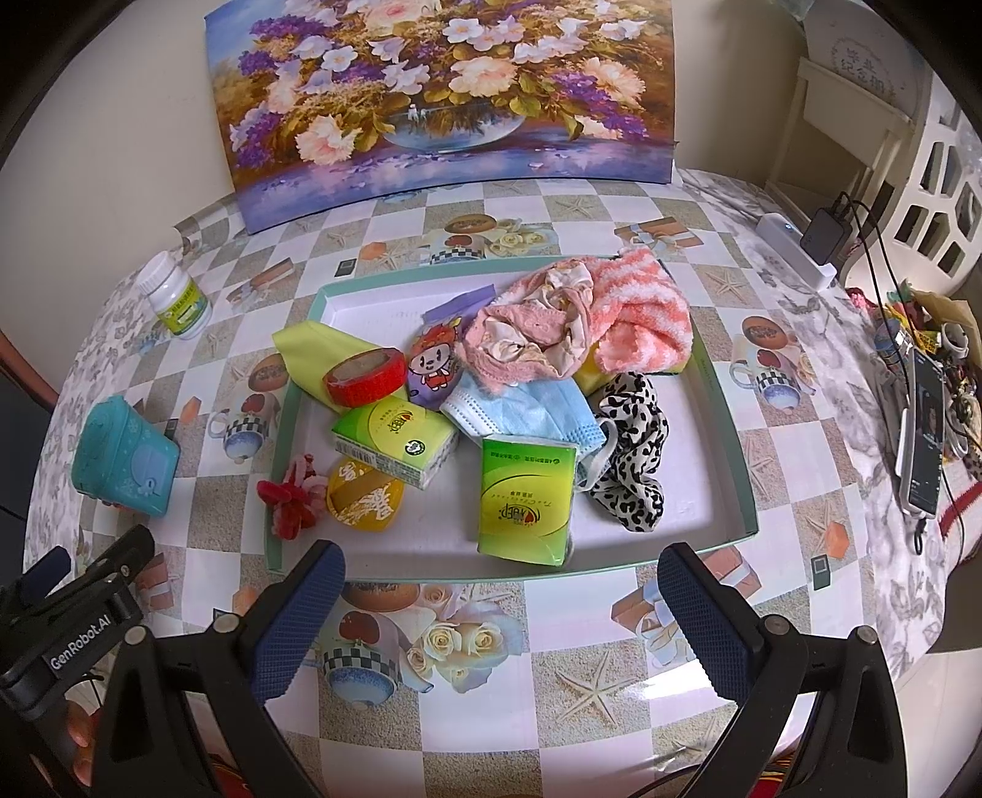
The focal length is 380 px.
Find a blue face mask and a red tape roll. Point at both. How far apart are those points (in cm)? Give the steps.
Blue face mask: at (544, 408), depth ≈ 20.2 cm
Red tape roll: at (366, 378), depth ≈ 21.4 cm
Offset in the image plane ≈ 10.5 cm
Depth offset = 21.4 − 20.2 = 1.2 cm
Straight-line distance = √(offset in the image plane² + depth offset²) = √(10.5² + 1.2²) = 10.6 cm
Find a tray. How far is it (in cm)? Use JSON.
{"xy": [431, 541], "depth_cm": 21.6}
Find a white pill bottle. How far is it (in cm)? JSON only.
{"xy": [189, 306], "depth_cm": 29.1}
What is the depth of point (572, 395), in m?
0.202
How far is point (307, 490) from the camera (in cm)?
21.2
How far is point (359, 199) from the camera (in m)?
0.396
